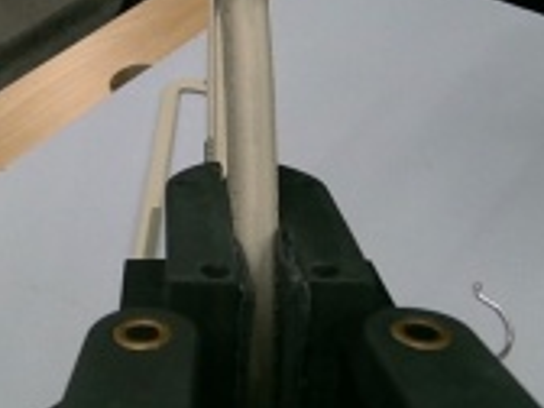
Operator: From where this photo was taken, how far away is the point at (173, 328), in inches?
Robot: Approximately 2.8 inches.
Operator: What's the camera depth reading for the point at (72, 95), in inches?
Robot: Approximately 21.5 inches.
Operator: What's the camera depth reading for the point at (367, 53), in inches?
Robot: Approximately 21.9 inches.
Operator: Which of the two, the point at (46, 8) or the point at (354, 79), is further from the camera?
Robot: The point at (46, 8).
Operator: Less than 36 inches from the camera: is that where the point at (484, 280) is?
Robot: Yes.
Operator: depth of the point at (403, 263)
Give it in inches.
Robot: Approximately 16.7 inches.
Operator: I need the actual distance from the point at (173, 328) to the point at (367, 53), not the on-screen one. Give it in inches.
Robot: Approximately 20.0 inches.
